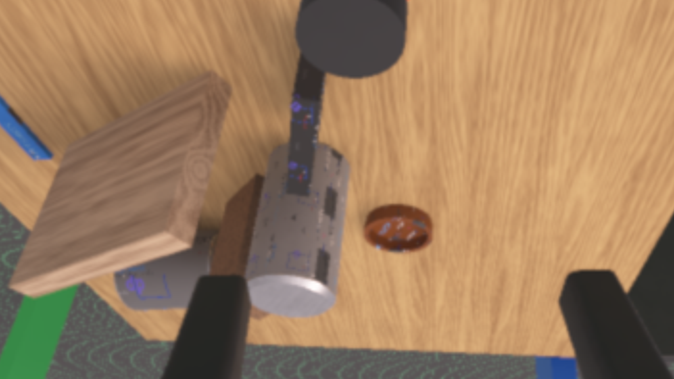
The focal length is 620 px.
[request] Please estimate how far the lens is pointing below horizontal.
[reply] roughly 34 degrees
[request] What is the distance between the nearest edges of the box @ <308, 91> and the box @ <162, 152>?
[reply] roughly 0.05 m
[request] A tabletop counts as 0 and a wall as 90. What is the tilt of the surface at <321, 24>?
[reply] roughly 0 degrees
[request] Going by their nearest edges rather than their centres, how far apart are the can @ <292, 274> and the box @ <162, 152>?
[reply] roughly 0.06 m
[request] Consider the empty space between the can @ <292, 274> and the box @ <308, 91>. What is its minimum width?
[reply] roughly 0.02 m
